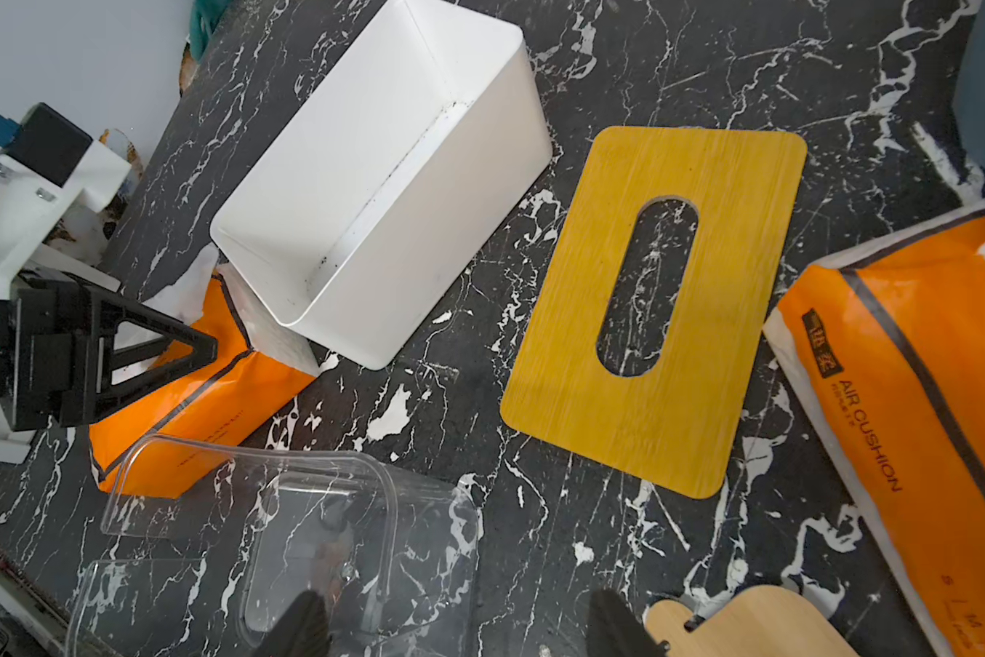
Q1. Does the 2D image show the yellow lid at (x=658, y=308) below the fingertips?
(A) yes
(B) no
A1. (B)

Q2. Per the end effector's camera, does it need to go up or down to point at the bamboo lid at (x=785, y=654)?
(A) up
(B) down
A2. (B)

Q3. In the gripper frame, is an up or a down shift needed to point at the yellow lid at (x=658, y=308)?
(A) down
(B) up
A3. (A)

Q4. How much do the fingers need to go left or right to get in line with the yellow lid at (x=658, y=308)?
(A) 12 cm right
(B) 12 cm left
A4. (A)

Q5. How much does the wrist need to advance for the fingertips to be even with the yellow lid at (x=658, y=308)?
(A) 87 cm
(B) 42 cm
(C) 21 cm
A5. (C)

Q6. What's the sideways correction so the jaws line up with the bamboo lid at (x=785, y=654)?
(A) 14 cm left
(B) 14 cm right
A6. (B)

